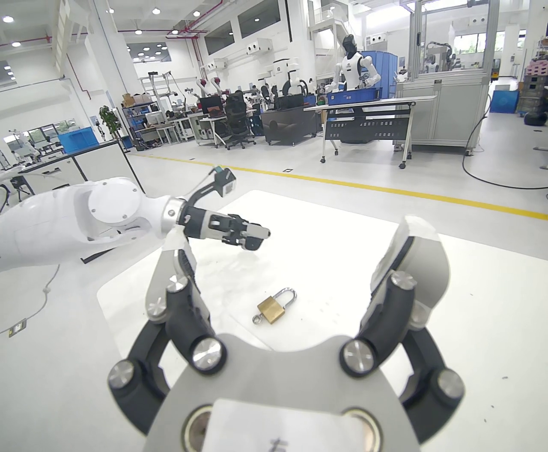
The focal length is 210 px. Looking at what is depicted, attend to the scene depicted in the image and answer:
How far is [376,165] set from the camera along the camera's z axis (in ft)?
8.730

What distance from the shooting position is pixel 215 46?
6.780m

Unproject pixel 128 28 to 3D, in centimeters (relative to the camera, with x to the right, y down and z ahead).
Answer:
(-445.3, -568.2, 554.5)

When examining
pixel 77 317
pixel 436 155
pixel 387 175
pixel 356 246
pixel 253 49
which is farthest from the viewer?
pixel 253 49

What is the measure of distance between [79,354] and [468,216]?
114.15 inches

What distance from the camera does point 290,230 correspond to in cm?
59.0

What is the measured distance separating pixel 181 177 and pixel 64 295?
253.3cm

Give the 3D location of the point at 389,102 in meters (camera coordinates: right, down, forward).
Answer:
(1.315, -1.313, 2.292)

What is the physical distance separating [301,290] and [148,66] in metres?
8.640

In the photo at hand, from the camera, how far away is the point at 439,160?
8.043 feet

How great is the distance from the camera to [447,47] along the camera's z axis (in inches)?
87.62

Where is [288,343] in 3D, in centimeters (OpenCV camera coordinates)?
(2.2, 21.1, 33.2)

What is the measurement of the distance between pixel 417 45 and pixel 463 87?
0.773m

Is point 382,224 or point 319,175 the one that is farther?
point 319,175

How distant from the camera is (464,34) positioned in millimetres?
2314

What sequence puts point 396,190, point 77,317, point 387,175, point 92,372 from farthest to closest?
1. point 387,175
2. point 396,190
3. point 77,317
4. point 92,372

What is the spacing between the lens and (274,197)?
787mm

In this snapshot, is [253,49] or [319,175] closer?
[319,175]

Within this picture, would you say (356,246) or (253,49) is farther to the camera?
(253,49)

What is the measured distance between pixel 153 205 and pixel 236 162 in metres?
3.918

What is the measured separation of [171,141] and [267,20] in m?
4.833

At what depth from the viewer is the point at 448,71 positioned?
7.185 ft

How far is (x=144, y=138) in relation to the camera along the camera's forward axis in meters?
5.998
